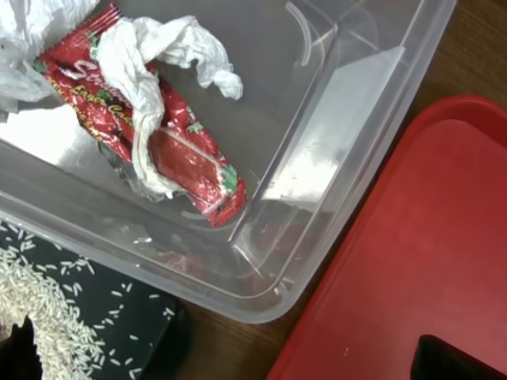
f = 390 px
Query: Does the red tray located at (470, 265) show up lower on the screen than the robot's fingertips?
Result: No.
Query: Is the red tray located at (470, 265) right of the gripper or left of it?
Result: Right.
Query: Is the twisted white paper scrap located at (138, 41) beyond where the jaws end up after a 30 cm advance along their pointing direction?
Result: No.
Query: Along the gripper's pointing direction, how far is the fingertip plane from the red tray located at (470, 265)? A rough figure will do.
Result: 7 in.
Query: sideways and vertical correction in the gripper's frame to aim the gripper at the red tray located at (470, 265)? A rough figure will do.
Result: Right by 7 in, down by 3 in.
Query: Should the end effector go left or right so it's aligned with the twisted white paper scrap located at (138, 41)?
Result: Left.
